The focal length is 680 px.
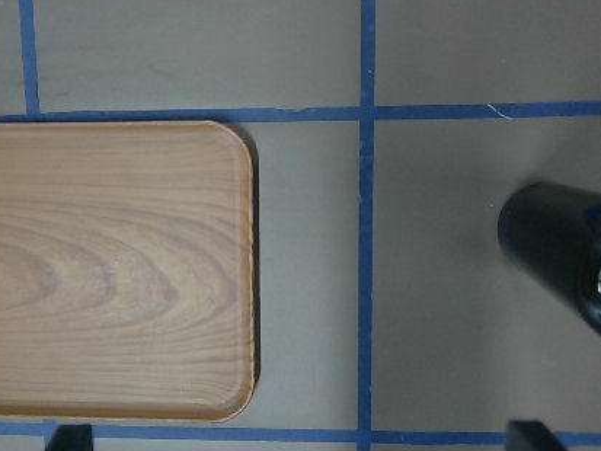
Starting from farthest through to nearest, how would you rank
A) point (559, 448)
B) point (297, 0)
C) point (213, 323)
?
point (213, 323)
point (297, 0)
point (559, 448)

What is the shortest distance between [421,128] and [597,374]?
220 millimetres

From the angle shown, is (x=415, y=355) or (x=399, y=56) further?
(x=415, y=355)

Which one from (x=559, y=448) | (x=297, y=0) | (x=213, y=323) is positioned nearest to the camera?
(x=559, y=448)

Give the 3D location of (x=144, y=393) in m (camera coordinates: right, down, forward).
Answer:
(-0.118, 0.127, 0.514)

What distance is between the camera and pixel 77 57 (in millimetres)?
473

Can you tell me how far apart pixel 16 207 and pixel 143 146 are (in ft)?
0.348

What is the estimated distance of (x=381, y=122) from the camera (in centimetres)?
48.1

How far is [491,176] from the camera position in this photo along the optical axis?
488mm

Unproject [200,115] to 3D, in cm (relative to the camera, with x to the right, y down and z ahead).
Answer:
(-7.2, -7.9, 48.1)

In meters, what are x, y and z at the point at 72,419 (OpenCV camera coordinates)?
(-0.175, 0.149, 0.516)

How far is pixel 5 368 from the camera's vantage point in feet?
1.678

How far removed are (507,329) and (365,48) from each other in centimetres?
22.6

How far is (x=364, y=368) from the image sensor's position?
0.513m

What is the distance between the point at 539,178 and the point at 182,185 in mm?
251

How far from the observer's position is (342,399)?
0.517m

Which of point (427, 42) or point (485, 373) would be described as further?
point (485, 373)

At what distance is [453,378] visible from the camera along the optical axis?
0.514m

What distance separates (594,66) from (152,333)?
36.5 centimetres

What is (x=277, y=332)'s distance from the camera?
0.508m

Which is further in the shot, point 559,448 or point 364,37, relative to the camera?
point 364,37

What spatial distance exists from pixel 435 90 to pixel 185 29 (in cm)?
18.0

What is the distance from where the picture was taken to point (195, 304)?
50.1cm
